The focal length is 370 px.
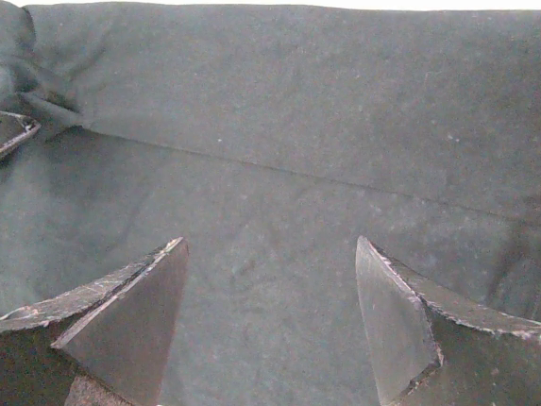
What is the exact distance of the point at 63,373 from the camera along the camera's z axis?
0.07 metres

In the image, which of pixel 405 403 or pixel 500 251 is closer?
pixel 405 403

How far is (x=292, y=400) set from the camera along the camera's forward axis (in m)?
0.30

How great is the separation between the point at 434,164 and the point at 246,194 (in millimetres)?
145

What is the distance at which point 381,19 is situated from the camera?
0.836ft

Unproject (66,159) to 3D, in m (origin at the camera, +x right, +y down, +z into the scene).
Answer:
(-0.211, -0.045, 0.388)

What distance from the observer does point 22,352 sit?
57 mm

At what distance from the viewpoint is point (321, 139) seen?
0.28m

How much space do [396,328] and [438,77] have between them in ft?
0.68

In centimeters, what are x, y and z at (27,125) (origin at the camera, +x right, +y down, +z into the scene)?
(-24.0, -7.7, 37.2)

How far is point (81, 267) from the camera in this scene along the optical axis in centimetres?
39.1

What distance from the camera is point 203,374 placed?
339 mm

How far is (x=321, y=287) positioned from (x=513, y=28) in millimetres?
217

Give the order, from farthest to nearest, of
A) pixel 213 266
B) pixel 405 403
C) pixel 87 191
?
pixel 87 191
pixel 213 266
pixel 405 403

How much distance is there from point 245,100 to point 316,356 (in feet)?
0.70

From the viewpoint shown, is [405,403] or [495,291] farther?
[495,291]

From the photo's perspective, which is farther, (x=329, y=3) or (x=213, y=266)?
(x=213, y=266)

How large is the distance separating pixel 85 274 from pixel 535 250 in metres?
0.40

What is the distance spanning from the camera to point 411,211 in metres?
0.26

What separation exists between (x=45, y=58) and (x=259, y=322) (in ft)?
1.13

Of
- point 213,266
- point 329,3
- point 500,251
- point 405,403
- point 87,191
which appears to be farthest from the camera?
point 87,191

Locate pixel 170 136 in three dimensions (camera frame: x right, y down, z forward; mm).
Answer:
(-89, -59, 333)

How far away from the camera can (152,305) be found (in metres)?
0.11
